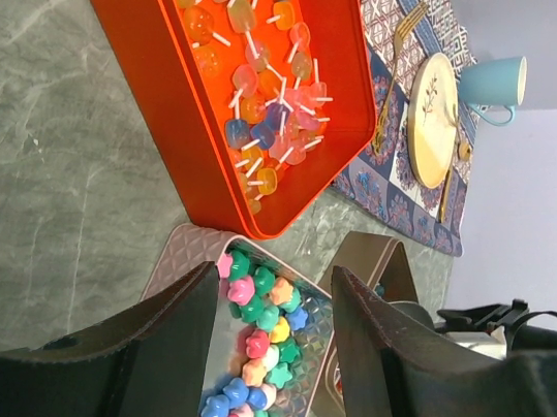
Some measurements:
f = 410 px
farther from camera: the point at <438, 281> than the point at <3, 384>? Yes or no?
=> yes
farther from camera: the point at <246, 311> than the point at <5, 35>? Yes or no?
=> yes
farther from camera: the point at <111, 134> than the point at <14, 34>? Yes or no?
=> yes
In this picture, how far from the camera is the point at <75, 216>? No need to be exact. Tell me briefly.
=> 22 cm or so.
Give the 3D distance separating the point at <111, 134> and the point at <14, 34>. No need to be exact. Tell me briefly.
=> Straight line: 6 cm.
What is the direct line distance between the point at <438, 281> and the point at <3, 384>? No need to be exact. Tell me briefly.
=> ~84 cm
